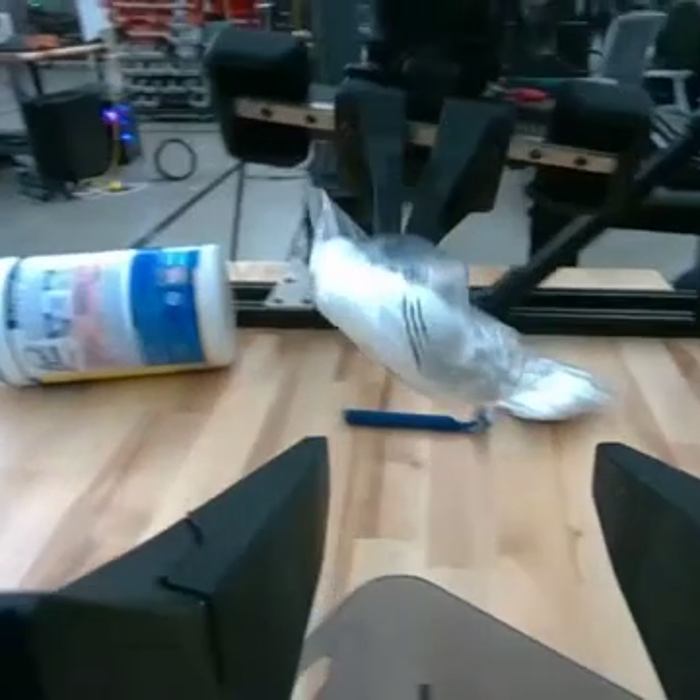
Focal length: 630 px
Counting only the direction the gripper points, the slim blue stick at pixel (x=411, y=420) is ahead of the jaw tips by 13.5 inches.
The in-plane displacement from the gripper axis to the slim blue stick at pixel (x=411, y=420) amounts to 0.3 inches to the left and 6.2 inches down.
